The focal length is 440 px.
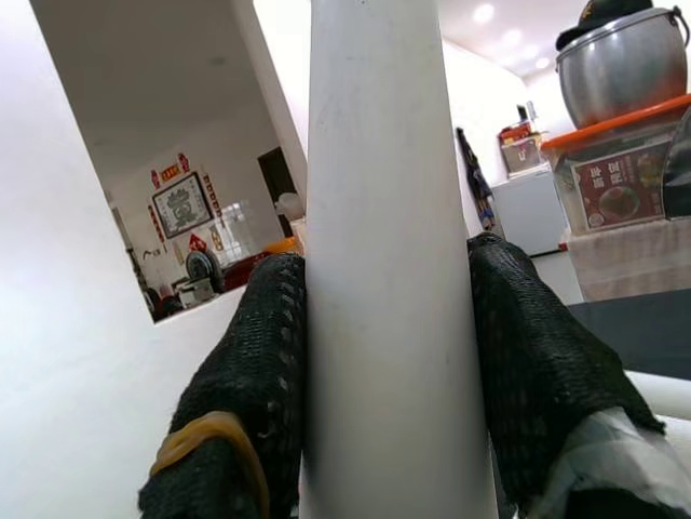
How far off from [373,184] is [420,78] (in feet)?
0.077

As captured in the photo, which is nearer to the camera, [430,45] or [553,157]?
[430,45]

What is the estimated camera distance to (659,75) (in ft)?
3.268

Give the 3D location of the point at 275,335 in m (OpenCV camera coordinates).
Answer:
(-0.011, 0.013, 0.068)

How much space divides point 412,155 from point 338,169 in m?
0.014

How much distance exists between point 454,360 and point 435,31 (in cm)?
6.5

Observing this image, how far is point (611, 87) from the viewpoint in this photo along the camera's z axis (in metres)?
1.038

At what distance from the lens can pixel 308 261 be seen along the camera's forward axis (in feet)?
0.274

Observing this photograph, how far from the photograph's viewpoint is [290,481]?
62mm

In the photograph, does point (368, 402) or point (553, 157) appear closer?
point (368, 402)

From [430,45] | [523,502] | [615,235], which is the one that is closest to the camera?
[523,502]

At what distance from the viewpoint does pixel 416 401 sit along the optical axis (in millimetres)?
71

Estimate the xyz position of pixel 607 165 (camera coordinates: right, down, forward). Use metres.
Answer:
(0.624, -0.209, 1.038)

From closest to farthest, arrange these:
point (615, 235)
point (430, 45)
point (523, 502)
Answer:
point (523, 502) < point (430, 45) < point (615, 235)

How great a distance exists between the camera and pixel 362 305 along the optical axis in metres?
0.075

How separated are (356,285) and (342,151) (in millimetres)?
25

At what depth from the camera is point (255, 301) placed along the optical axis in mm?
75

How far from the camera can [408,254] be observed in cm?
7.6

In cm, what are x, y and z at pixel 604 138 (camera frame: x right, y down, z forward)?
(61.3, -27.2, 103.3)

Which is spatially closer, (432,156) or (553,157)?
(432,156)

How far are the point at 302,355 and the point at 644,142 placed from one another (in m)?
1.181

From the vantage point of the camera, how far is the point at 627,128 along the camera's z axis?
1002 mm

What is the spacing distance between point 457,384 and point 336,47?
0.215ft
